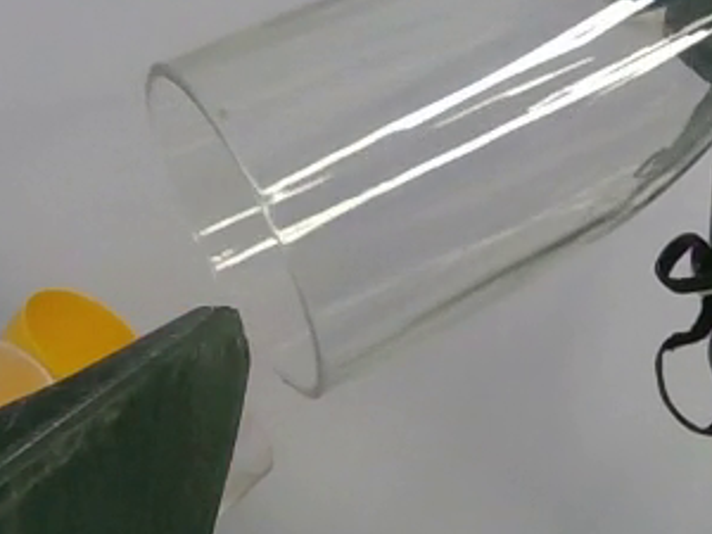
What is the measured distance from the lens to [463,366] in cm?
80.3

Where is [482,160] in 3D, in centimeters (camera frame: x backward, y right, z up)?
(-15.5, 2.0, 1.6)

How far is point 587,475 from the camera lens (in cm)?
81.5

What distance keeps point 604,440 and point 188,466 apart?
716mm

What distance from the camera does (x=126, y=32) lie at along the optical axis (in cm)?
77.3

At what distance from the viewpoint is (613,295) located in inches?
30.34

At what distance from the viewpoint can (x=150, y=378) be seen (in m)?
0.12

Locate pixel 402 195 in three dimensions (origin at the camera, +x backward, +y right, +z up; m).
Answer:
(-0.154, 0.007, 0.011)

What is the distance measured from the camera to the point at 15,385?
1.717ft

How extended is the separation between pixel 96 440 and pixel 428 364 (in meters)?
0.71

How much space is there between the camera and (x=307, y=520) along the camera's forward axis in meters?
0.86

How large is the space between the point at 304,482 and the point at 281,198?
72.2cm

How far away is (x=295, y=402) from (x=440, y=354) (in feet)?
0.40

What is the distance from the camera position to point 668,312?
0.76m

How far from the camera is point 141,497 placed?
0.12 metres

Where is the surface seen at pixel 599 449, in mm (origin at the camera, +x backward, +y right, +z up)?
(-808, 195, -146)
